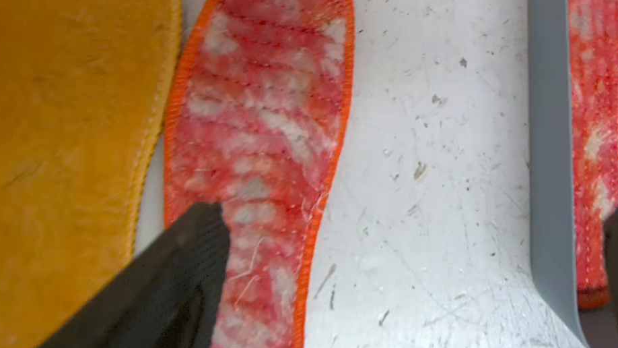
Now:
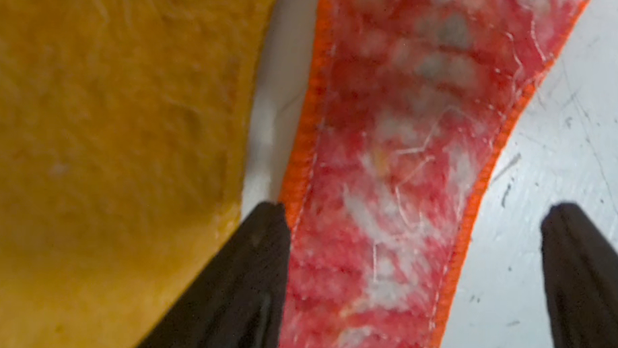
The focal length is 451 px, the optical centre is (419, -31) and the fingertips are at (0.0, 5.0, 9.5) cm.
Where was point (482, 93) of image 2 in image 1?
[285, 223]
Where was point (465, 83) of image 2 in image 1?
[271, 220]
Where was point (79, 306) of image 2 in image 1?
out of view
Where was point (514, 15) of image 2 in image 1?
[292, 168]
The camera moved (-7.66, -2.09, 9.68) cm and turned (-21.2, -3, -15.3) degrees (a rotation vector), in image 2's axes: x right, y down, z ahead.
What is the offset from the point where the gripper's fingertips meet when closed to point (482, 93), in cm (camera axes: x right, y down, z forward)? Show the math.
Match in image 1: (285, 223)
Lens distortion: small
Without the rotation = (285, 223) rotated by (21.2, 3, 15.3) degrees = (289, -1)
Disparity in x = 289 - 482 = -193 px
Pixels from centre = 289 - 419 = -130 px
Depth = (focal length · move right - pixels from centre · move ahead) / disparity = (451 · (-7.66) - (-130) · 9.68) / (-193) = (-3454.66 - (-1258.4)) / (-193) = -2196.26 / (-193) = 11.4 cm
Right of the camera ≈ 1.6 cm
Down from the camera ≈ 2.9 cm
Offset = (right, down, depth) - fingertips = (1.6, 2.9, 11.4) - (0.0, 5.0, 9.5) = (1.6, -2.1, 1.9) cm
Between the fingers? no
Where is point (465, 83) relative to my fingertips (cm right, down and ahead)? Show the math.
Match in image 1: (271, 220)
Lens distortion: small
Without the rotation = (271, 220) rotated by (21.2, 3, 15.3) degrees = (278, -6)
Disparity in x = 278 - 465 = -187 px
Pixels from centre = 278 - 419 = -141 px
Depth = (focal length · move right - pixels from centre · move ahead) / disparity = (451 · (-7.66) - (-141) · 9.68) / (-187) = (-3454.66 - (-1364.88)) / (-187) = -2089.78 / (-187) = 11.2 cm
Right of the camera ≈ 1.2 cm
Down from the camera ≈ 2.6 cm
Offset = (right, down, depth) - fingertips = (1.2, 2.6, 11.2) - (0.0, 5.0, 9.5) = (1.2, -2.4, 1.7) cm
Between the fingers? no
